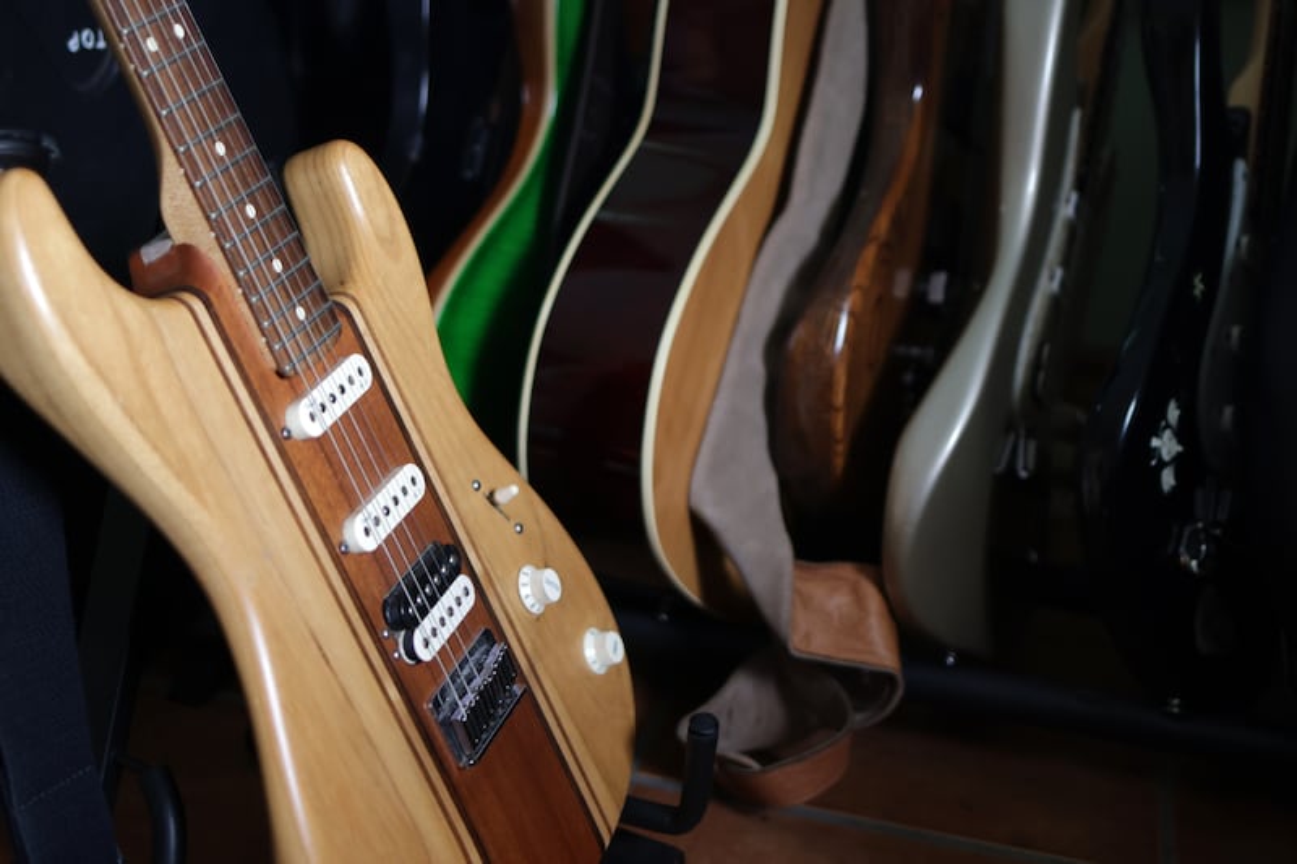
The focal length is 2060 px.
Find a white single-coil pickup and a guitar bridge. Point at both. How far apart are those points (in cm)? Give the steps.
White single-coil pickup: pixel (385, 509), depth ≈ 119.5 cm
Guitar bridge: pixel (477, 697), depth ≈ 125.0 cm
Gap in the image plane ≈ 12.6 cm
Depth gap = 125.0 - 119.5 = 5.5 cm
Straight-line distance = sqrt(gap in the image plane^2 + depth gap^2) = sqrt(12.6^2 + 5.5^2) = 13.7 cm
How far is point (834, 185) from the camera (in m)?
1.593
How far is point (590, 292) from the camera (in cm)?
151.4
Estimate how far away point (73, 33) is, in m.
1.390
